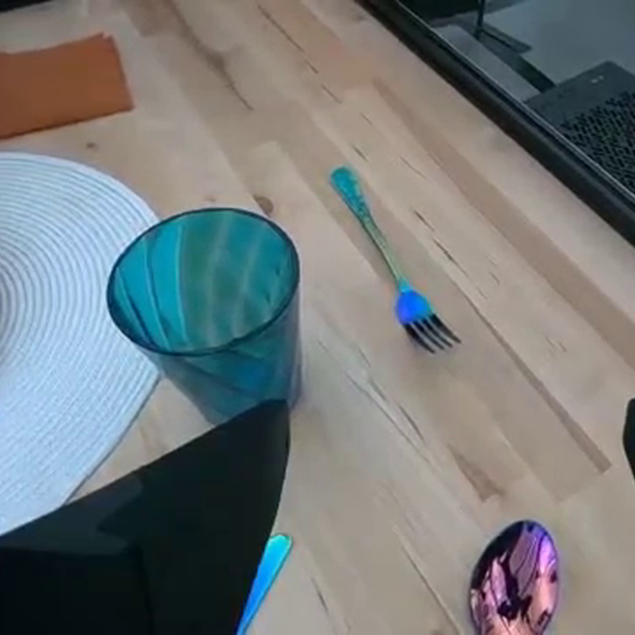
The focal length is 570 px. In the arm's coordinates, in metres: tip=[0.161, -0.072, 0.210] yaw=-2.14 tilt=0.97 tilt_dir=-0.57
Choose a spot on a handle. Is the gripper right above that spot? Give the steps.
Handle: at (346, 184)
Where the gripper would land: (418, 607)
Error right in the image ~ -0.055 m
Error up in the image ~ 0.311 m
Image right, in the arm's axes = (cos(yaw), sin(yaw)) = (cos(-2.14), sin(-2.14)) = (-0.539, -0.842)
Image up, in the arm's axes = (-sin(yaw), cos(yaw)) = (0.842, -0.539)
Move = error right * image right + error up * image up = -0.055 * (-0.539, -0.842) + 0.311 * (0.842, -0.539) = (0.292, -0.121) m
Target = tip + move = (0.161, -0.072) + (0.292, -0.121) = (0.453, -0.193) m
Length of the move = sqrt(0.292**2 + (-0.121)**2) = 0.316 m
Lined up (within 0.02 m)? 0.316 >= 0.02, so no
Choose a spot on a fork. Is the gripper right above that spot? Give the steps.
Fork: at (417, 316)
Where the gripper would land: (418, 607)
Error right in the image ~ 0.001 m
Error up in the image ~ 0.175 m
Image right, in the arm's axes = (cos(yaw), sin(yaw)) = (cos(-2.14), sin(-2.14)) = (-0.539, -0.842)
Image up, in the arm's axes = (-sin(yaw), cos(yaw)) = (0.842, -0.539)
Move = error right * image right + error up * image up = 0.001 * (-0.539, -0.842) + 0.175 * (0.842, -0.539) = (0.147, -0.095) m
Target = tip + move = (0.161, -0.072) + (0.147, -0.095) = (0.308, -0.167) m
Length of the move = sqrt(0.147**2 + (-0.095)**2) = 0.175 m
Lined up (within 0.02 m)? 0.175 >= 0.02, so no
